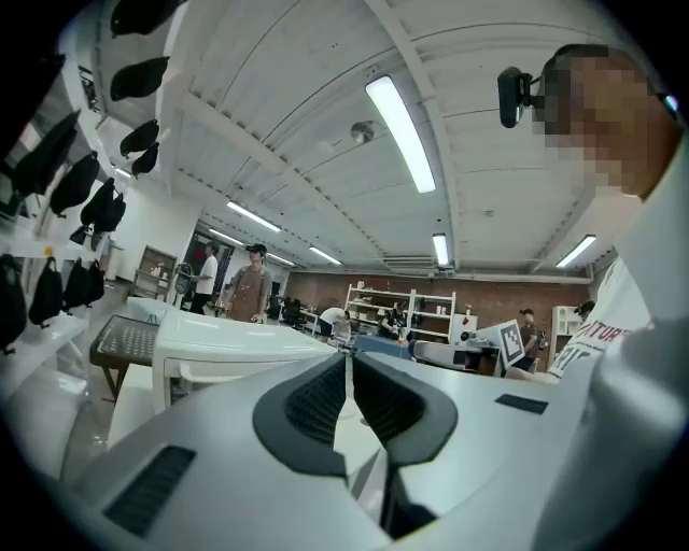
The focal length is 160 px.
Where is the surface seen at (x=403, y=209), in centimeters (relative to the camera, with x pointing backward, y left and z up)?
(-248.0, -93.2, 105.2)

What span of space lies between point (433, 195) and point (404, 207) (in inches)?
20.40

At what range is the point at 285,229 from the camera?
13.964ft

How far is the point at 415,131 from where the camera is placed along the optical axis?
0.964 m

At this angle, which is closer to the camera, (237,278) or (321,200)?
(237,278)

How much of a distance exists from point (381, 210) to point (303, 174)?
1395 mm

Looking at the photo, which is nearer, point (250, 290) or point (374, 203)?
point (250, 290)

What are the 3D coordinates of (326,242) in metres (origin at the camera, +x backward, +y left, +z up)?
(-4.533, 0.547, 0.875)

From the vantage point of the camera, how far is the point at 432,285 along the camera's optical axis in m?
3.929

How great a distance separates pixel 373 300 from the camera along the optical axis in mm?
4501

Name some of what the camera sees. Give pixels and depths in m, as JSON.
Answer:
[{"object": "oven", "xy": [214, 350], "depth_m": 0.215}]

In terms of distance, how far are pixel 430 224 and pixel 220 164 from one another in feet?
12.470

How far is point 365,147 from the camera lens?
1.571 meters

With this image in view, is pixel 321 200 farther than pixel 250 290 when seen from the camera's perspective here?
Yes

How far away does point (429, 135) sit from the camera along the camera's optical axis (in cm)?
120.2

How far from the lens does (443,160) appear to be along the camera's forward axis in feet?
4.172

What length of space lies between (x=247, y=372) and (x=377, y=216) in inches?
117.89

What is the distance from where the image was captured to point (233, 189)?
9.019 ft
